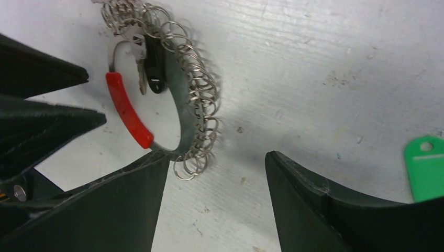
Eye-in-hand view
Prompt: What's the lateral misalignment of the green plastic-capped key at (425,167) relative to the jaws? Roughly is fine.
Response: right 12 centimetres

